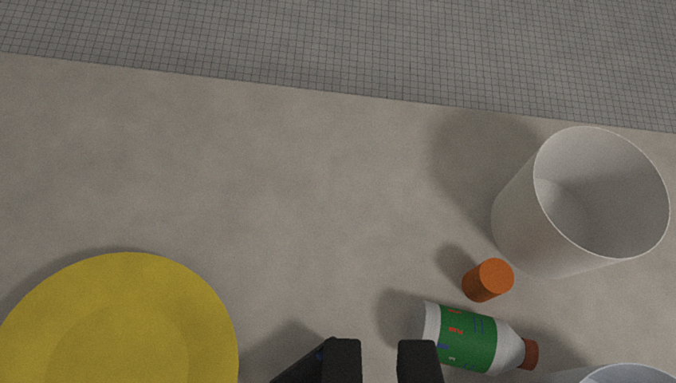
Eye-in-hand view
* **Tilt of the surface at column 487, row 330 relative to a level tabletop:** 17°
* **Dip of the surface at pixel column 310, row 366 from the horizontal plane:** 0°
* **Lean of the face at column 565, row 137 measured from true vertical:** 4°
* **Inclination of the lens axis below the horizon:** 66°
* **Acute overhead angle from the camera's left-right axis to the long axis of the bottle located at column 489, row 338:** 12°
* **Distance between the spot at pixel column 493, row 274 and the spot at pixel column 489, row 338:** 0.06m
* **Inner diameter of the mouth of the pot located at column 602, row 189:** 0.14m
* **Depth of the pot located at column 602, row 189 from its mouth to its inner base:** 0.11m
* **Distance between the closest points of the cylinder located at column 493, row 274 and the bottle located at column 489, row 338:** 0.02m
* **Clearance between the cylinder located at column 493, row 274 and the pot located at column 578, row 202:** 0.03m
